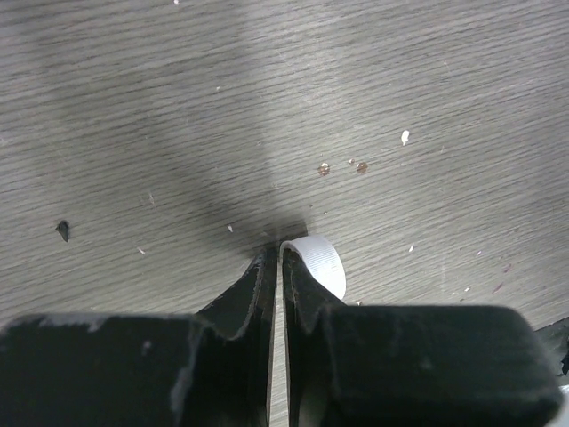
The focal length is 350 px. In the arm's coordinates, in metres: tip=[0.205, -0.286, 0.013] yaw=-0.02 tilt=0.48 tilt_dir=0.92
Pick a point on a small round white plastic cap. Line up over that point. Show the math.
Small round white plastic cap: at (321, 258)
Spot straight below the gripper: (275, 253)
Error right in the image ≈ 0.012 m
Error up in the image ≈ 0.009 m
Image right, in the arm's axes = (cos(yaw), sin(yaw)) = (cos(-0.02), sin(-0.02)) = (1.000, -0.020)
Image up, in the arm's axes = (-sin(yaw), cos(yaw)) = (0.020, 1.000)
Move = error right × image right + error up × image up = 0.012 × (1.000, -0.020) + 0.009 × (0.020, 1.000) = (0.012, 0.009) m
Goal = tip + move = (0.205, -0.286) + (0.012, 0.009) = (0.217, -0.277) m
Length of the move = √(0.012² + 0.009²) = 0.015 m
Lined up before the move (within 0.02 m)? 0.015 < 0.02, so yes
